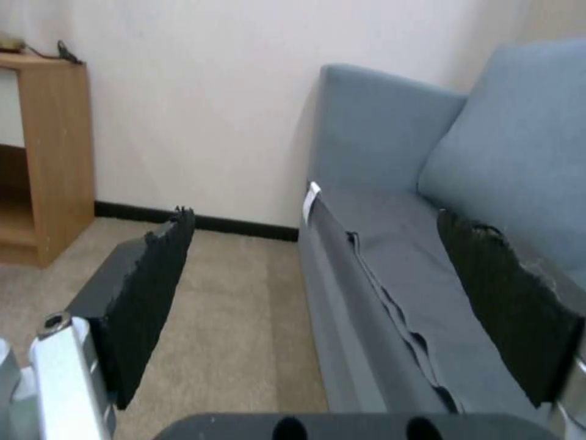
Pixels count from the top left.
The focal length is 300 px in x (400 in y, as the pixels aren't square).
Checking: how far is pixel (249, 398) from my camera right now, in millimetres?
678 mm
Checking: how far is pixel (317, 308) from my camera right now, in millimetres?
782 mm
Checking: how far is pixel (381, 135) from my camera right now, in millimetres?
1079 mm
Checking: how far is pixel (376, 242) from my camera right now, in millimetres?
623 mm
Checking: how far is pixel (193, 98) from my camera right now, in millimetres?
1111 mm
